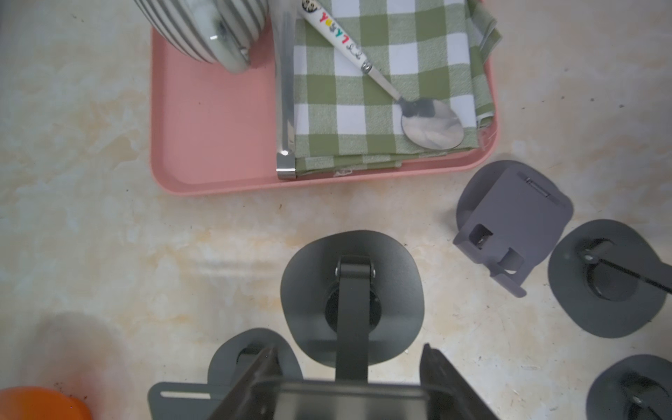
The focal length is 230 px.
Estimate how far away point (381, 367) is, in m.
0.19
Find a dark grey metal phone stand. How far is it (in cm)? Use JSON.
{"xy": [514, 210], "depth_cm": 17.9}
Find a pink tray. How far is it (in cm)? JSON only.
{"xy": [213, 108], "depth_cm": 22.3}
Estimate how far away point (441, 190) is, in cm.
20.2
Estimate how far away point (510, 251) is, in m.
0.18
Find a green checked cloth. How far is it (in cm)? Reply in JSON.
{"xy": [428, 42], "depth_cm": 19.9}
